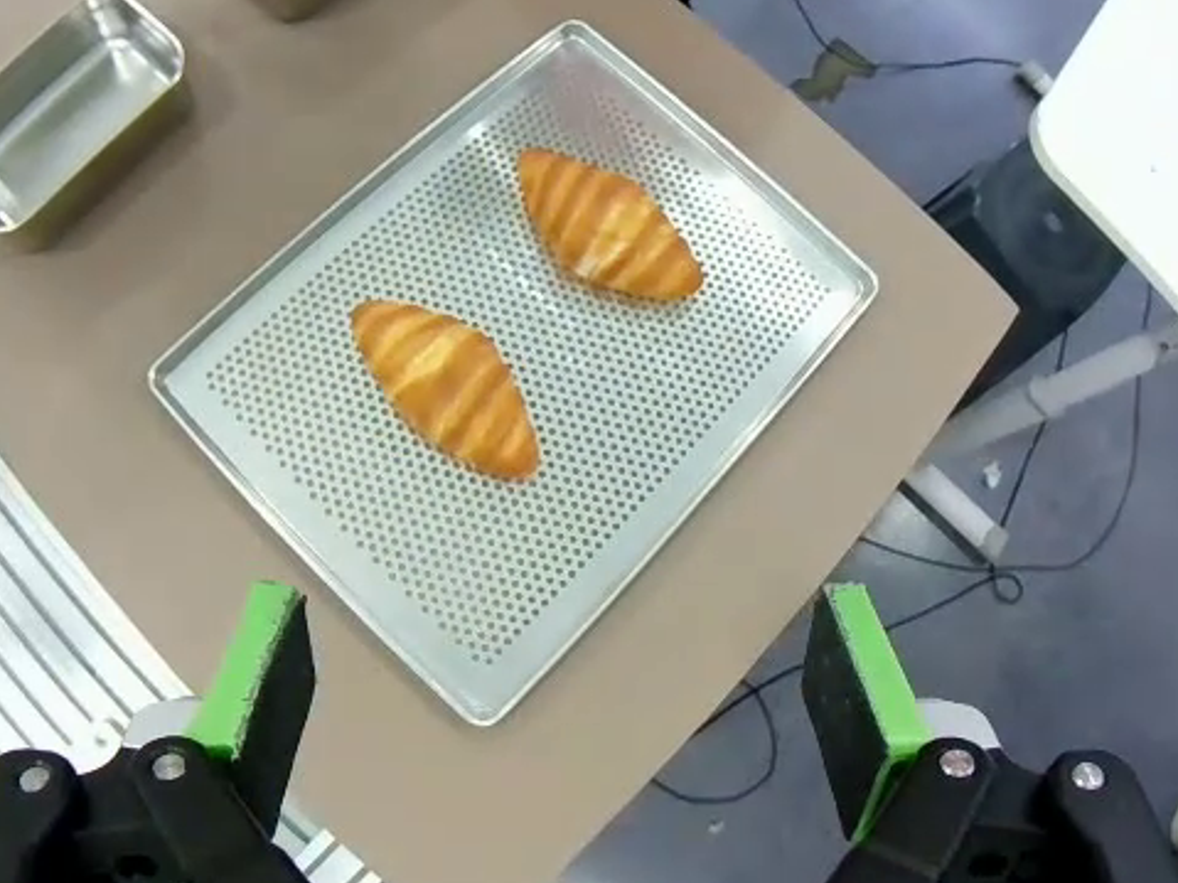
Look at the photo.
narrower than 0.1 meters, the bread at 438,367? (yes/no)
yes
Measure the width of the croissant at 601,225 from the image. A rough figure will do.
0.07 meters
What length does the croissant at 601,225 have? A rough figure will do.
0.12 meters
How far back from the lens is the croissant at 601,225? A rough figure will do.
0.56 meters
